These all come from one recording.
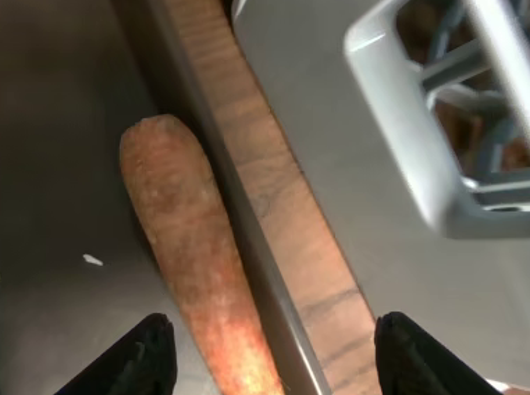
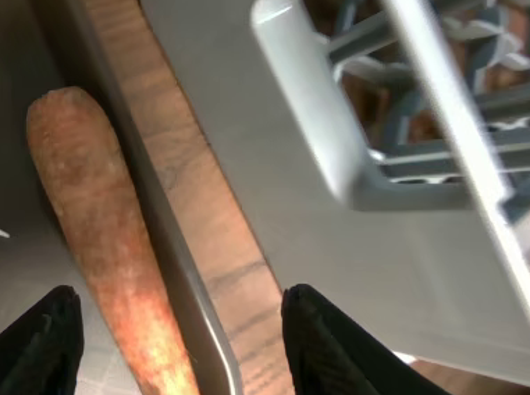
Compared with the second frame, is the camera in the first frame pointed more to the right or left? Left.
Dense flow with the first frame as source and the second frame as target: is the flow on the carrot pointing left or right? Left.
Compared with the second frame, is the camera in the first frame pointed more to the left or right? Left.
